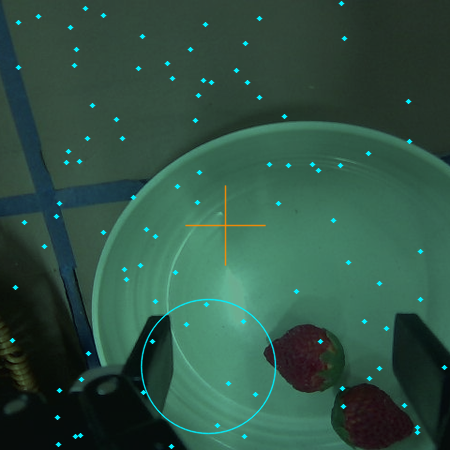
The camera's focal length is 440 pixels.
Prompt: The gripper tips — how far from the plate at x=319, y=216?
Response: ~2.6 inches

